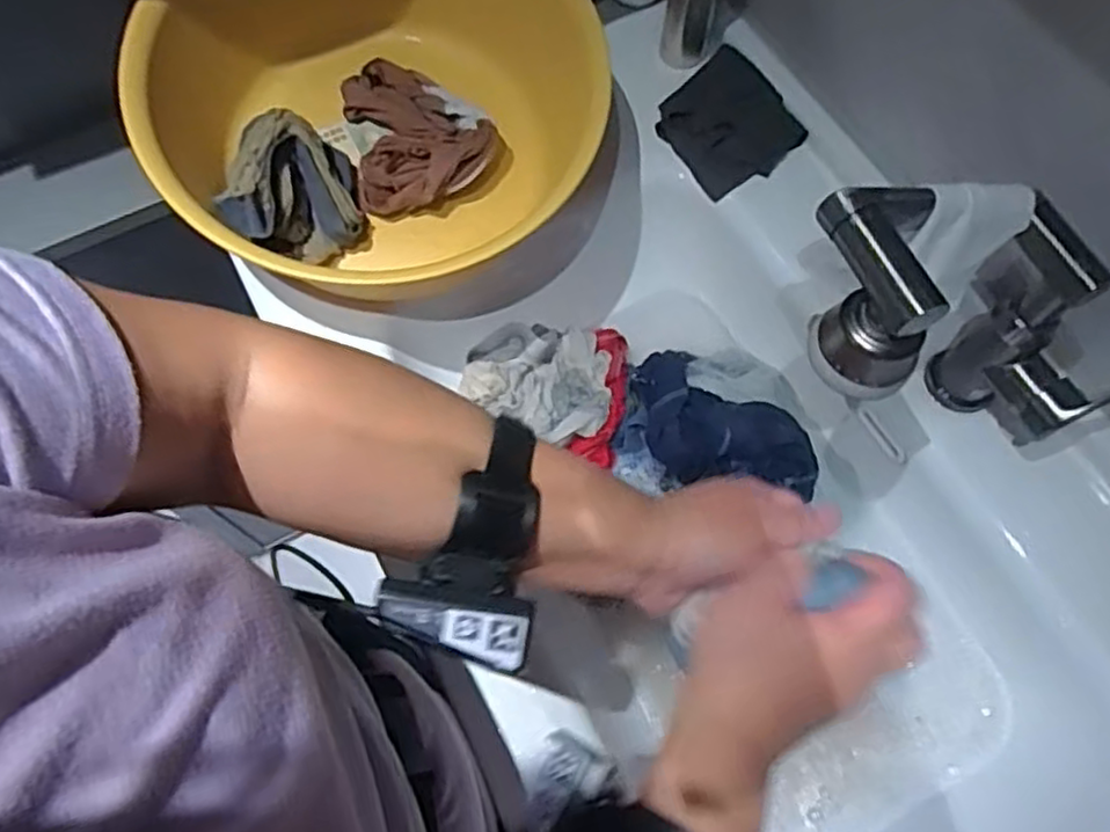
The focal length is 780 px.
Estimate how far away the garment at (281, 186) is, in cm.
60.2
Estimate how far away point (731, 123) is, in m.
0.677
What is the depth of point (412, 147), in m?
0.623
